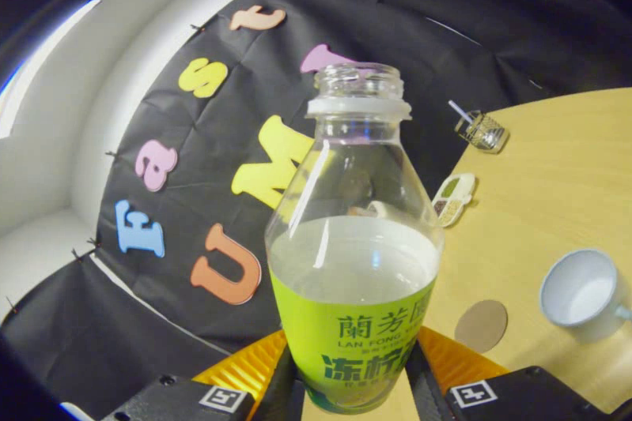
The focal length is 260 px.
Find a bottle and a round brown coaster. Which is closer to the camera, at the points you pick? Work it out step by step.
Bottle: at (353, 250), depth ~ 7.3 cm
Round brown coaster: at (481, 325), depth ~ 32.0 cm
Compare the depths: 7.3 < 32.0
Closer: bottle
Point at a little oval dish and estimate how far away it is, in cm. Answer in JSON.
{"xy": [452, 198], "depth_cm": 62.4}
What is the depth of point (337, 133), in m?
0.077
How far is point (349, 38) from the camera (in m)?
0.693
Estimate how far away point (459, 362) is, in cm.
9.0
